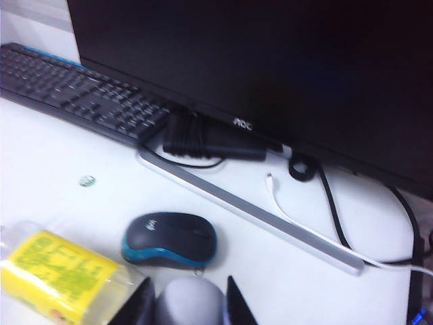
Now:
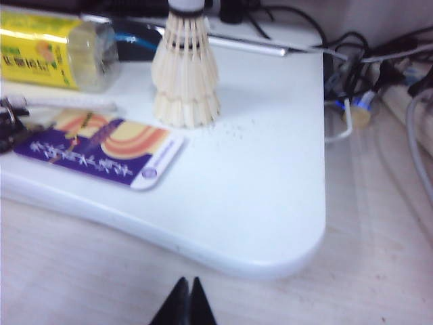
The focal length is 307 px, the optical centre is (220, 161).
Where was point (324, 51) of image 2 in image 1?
[412, 268]
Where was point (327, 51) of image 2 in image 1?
[416, 268]
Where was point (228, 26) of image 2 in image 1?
[295, 184]
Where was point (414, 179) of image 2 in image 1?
out of view
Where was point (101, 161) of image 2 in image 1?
out of view
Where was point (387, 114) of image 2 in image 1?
out of view
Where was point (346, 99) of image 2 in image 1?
out of view
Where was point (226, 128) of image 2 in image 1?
out of view
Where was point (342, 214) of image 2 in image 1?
out of view
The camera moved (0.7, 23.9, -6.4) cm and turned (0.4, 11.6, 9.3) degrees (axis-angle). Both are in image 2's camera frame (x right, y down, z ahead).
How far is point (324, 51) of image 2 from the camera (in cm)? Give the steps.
Same point in image 1: (412, 268)
Lens distortion: small
Without the rotation = (412, 268) rotated by (-0.4, -11.6, -9.3) degrees = (348, 235)
Disparity in y = 235 - 51 = 184 px
Pixels from centre = 235 - 161 = 74 px
Depth = (focal length · move down - pixels from centre · move ahead) / disparity = (307 · 23.9 - 74 · (-6.4)) / 184 = (7337.3 - (-473.6)) / 184 = 7810.9 / 184 = 42.5 cm
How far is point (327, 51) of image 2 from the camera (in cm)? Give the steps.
Same point in image 1: (416, 268)
Lens distortion: small
Without the rotation = (416, 268) rotated by (-0.4, -11.6, -9.3) degrees = (351, 234)
Disparity in y = 234 - 51 = 183 px
Pixels from centre = 234 - 161 = 73 px
Depth = (focal length · move down - pixels from centre · move ahead) / disparity = (307 · 23.9 - 73 · (-6.4)) / 183 = (7337.3 - (-467.2)) / 183 = 7804.5 / 183 = 42.6 cm
